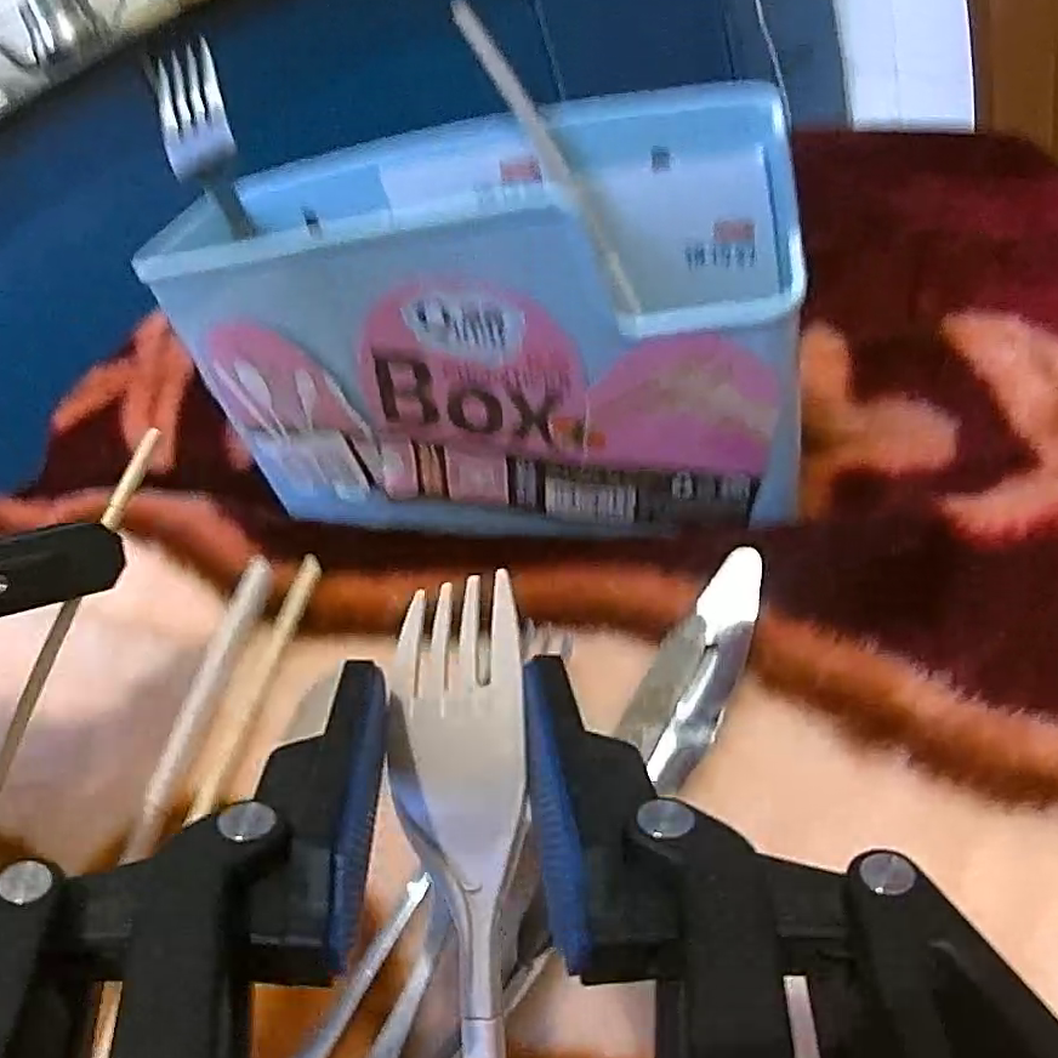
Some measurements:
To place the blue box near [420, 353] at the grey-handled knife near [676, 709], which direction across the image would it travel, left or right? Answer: right
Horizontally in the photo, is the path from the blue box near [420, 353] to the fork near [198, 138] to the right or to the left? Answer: left
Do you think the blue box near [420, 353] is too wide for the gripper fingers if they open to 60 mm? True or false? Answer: true
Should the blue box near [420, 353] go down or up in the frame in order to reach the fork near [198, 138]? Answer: up
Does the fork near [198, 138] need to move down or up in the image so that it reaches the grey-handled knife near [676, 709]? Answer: down
